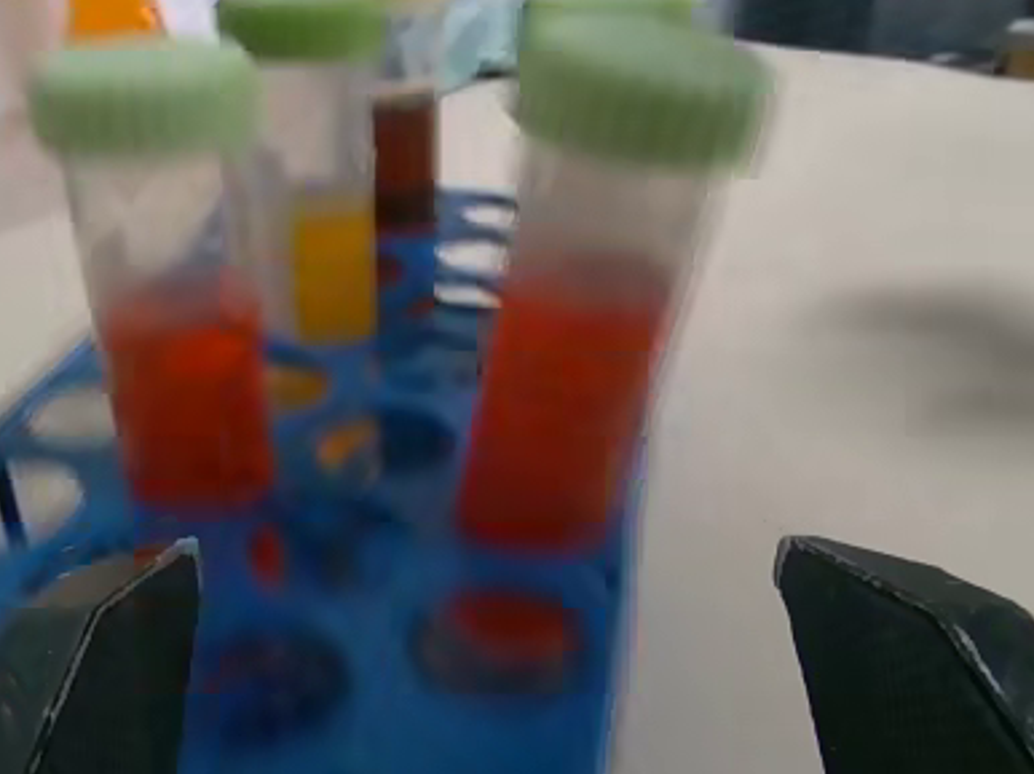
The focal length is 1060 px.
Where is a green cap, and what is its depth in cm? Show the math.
Pixel: (162, 97)
Edges: (30, 95), (255, 95)
Span in pixels = 255 - 30 = 225 px
Physical span ≈ 3.5 cm
Distance from the camera = focal length · physical span / span in pixels = 1060 · 3.5 / 225 = 16.5 cm
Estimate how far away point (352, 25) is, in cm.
20.4
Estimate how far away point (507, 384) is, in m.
0.172
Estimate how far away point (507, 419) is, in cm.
17.4
